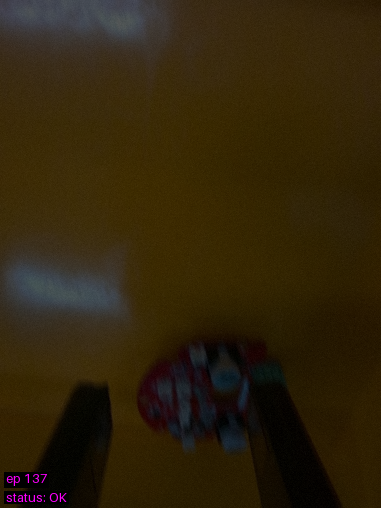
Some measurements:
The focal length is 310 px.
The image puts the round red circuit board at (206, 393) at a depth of 18.1 cm.
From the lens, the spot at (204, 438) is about 20.7 cm away.
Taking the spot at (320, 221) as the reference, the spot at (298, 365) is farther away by 4.2 cm.
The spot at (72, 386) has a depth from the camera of 20.6 cm.
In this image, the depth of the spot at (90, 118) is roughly 12.9 cm.
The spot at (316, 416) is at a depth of 20.8 cm.
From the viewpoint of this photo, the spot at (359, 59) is 11.6 cm away.
